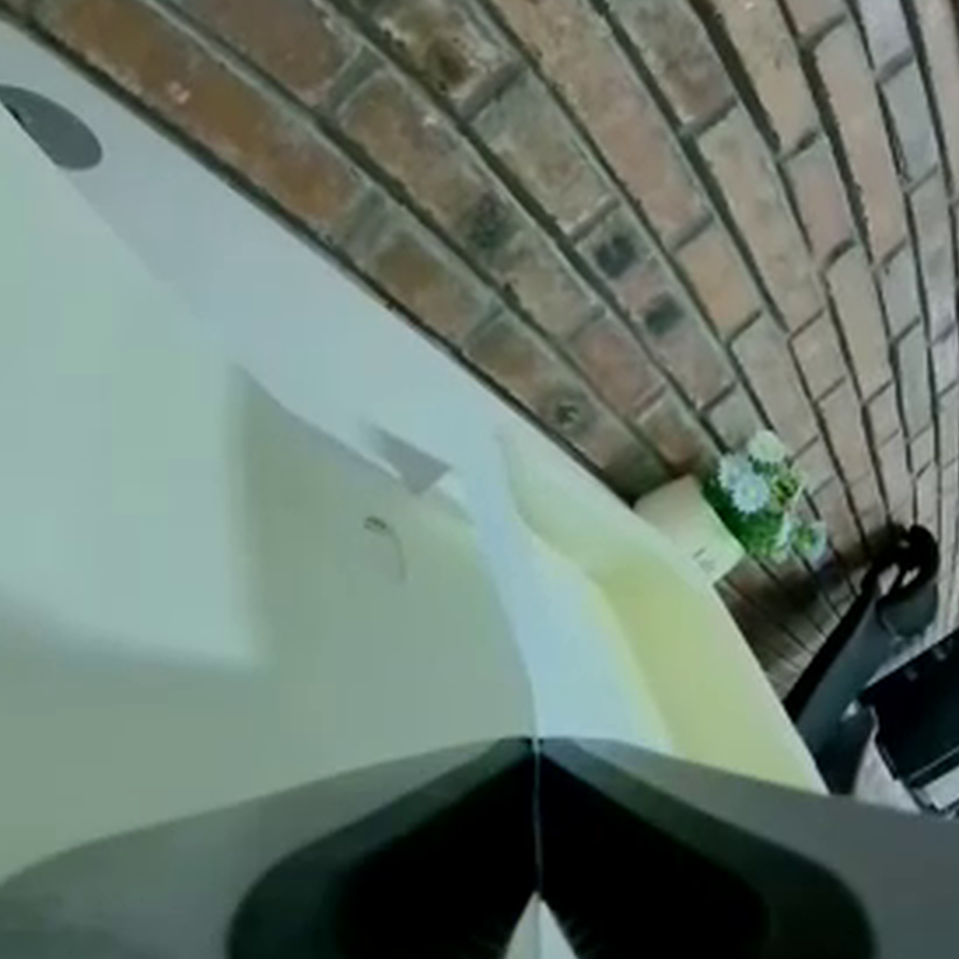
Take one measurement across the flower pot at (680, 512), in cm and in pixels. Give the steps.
True span ≈ 11.0 cm
Edges: (658, 487), (732, 561)
Span in the image = √((732 - 658)² + (561 - 487)²) = 105 px
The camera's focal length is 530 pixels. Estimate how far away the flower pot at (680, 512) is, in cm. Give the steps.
Depth = focal length · true span / span in the image = 530 · 11.0 / 105 = 55.5 cm
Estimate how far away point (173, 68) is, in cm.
22.6
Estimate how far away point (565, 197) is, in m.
0.343
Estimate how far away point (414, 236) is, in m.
0.336
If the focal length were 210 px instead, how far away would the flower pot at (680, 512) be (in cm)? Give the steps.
Depth = focal length · true span / span in the image = 210 · 11.0 / 105 = 22.0 cm
